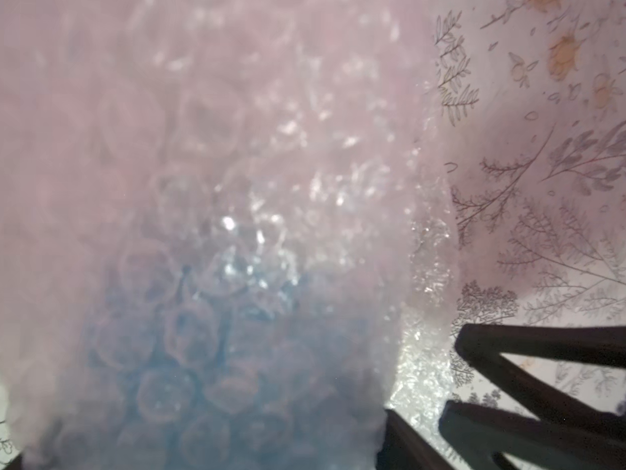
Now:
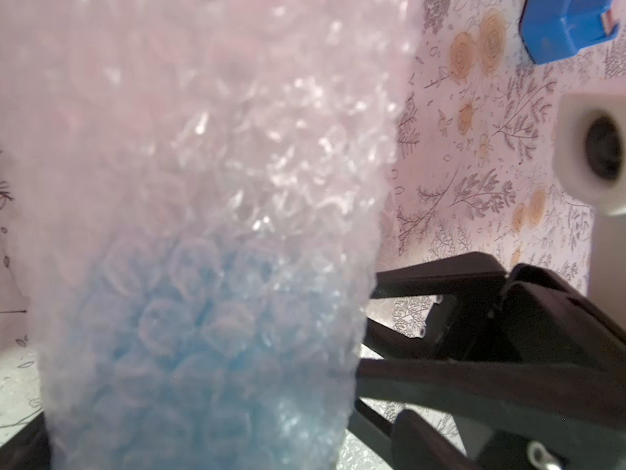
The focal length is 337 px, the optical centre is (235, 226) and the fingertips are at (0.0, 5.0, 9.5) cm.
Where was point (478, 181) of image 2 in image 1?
[595, 142]
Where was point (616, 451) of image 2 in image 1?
out of view
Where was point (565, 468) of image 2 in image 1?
out of view
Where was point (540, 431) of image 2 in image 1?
out of view
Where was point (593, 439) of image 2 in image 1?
out of view
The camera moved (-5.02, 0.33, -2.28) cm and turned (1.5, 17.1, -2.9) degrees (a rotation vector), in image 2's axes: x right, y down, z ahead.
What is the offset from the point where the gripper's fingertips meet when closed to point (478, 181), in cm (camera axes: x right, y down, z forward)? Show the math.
Same point in image 1: (595, 142)
Lens distortion: small
Without the rotation = (595, 142) rotated by (-1.5, -17.1, 2.9) degrees = (429, 180)
Shift in x = 429 - 478 = -49 px
Pixels from centre = 429 - 235 = 194 px
Depth = (focal length * move right - pixels from centre * move ahead) / shift = (337 * (-5.02) - 194 * (-2.28)) / (-49) = (-1691.74 - (-442.32)) / (-49) = -1249.42 / (-49) = 25.5 cm
Right of the camera ~ 18.4 cm
Down from the camera ~ -3.2 cm
From the fingertips = (right, down, depth) - fingertips = (18.4, -3.2, 25.5) - (0.0, 5.0, 9.5) = (18.4, -8.2, 16.0) cm
Between the fingers? no
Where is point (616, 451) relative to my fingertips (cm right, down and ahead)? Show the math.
Same point in image 1: out of view, so can't triangulate
Depth ~ 8.3 cm
Right of the camera ~ 9.4 cm
Down from the camera ~ 5.1 cm
From the fingertips = (right, down, depth) - fingertips = (9.4, 5.1, 8.3) - (0.0, 5.0, 9.5) = (9.4, 0.1, -1.2) cm
Between the fingers? no
